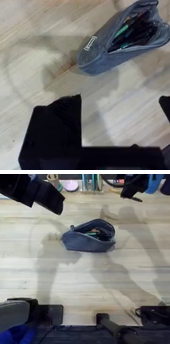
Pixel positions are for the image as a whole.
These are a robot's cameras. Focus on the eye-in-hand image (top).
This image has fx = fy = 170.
Input: Can you measure the point at [21, 79] to the small label seen at [90, 42]? Tell me briefly.
Output: Just about 19.3 cm.
Input: Can you measure the point at [103, 53] to the point at [154, 109]? Tell me briefly.
Output: Just about 25.6 cm.
Input: Can you measure the point at [137, 22] to the point at [148, 76]? Tell me briefly.
Output: Just about 14.9 cm.
Input: Can you measure the point at [105, 9] to the point at [125, 75]? Tell me briefly.
Output: Just about 18.0 cm.
Input: Nearer to camera: the point at [137, 22], or the point at [103, 53]? Tell me briefly.
Output: The point at [103, 53].
Input: The small label seen at [90, 42] — depth? Tell me briefly.
Output: Maybe 40.4 cm.
Input: How far off is the point at [154, 109] from whoever took this picture? Answer in a sentence.
Output: The camera is 50.0 cm from the point at [154, 109].
